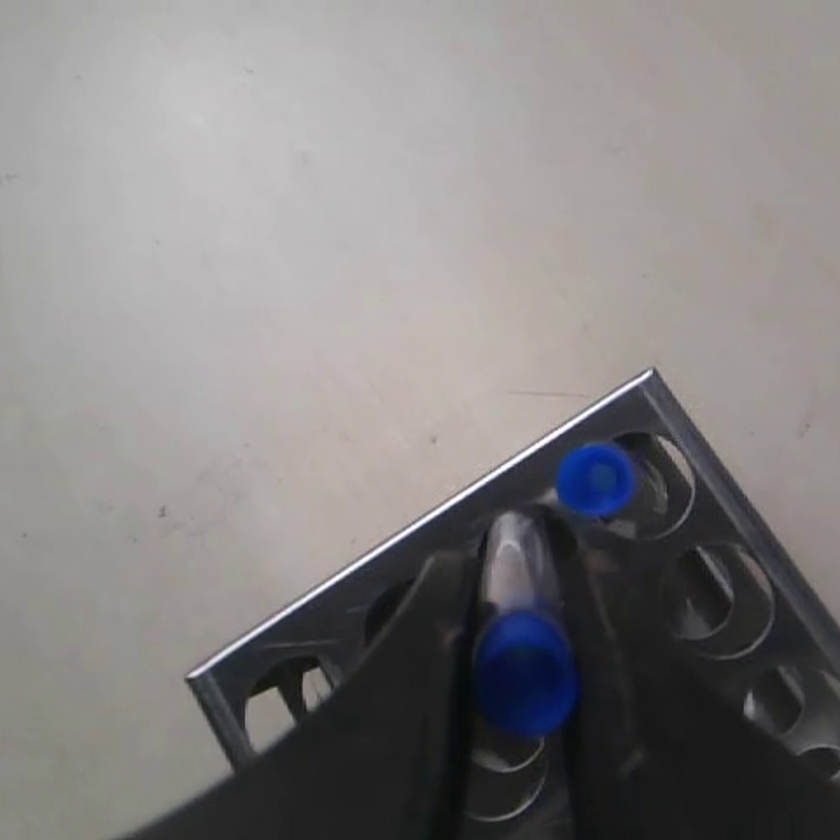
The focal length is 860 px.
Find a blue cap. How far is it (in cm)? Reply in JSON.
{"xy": [524, 664], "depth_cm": 9.4}
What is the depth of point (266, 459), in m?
0.261
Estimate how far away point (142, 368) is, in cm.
26.8
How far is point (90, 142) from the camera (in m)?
0.286
